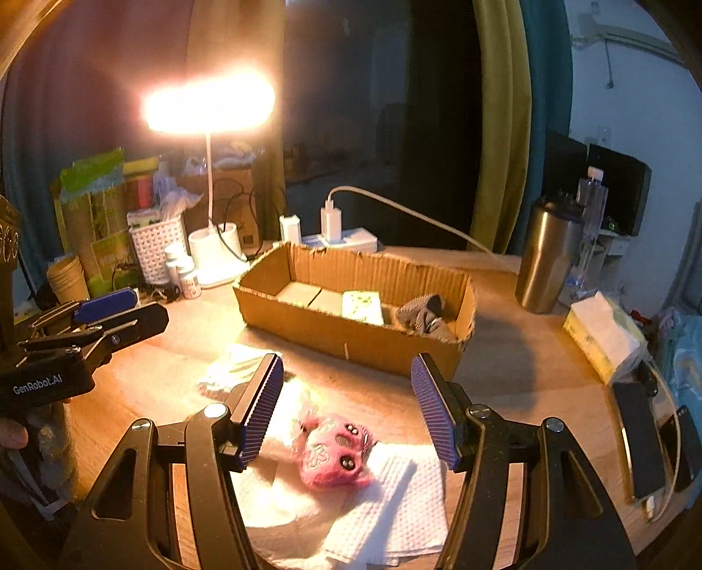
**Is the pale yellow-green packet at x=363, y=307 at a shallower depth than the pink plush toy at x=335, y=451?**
No

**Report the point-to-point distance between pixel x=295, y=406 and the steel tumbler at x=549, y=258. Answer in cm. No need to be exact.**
Around 35 centimeters

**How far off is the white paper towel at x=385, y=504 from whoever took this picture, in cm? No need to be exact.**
Around 14 centimeters

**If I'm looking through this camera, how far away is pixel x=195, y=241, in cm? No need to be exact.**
Around 40 centimeters

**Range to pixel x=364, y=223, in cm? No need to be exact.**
Around 87 centimeters

